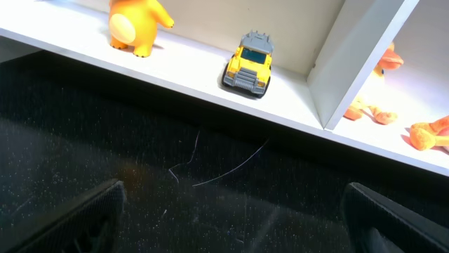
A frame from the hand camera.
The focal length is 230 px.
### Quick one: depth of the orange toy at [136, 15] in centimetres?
30.3 centimetres.

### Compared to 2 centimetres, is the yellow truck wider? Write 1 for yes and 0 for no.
1

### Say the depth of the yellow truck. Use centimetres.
29.1 centimetres.

